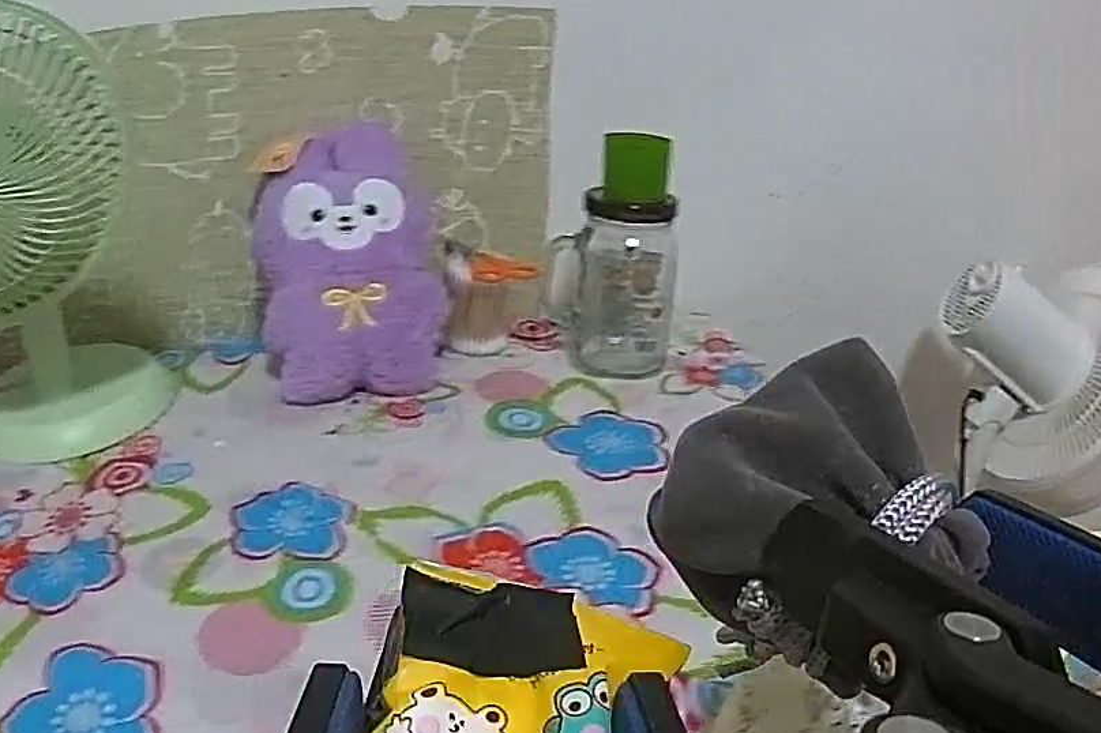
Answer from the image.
The purple plush toy is at a depth of 0.593 metres.
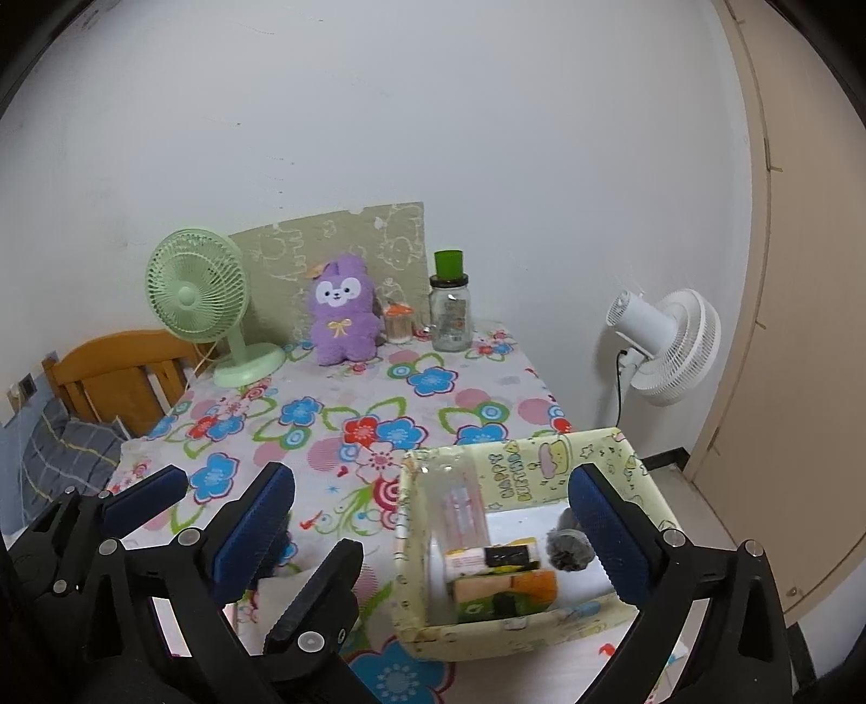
The yellow-green cartoon-printed box is at a depth of 0.276 metres.
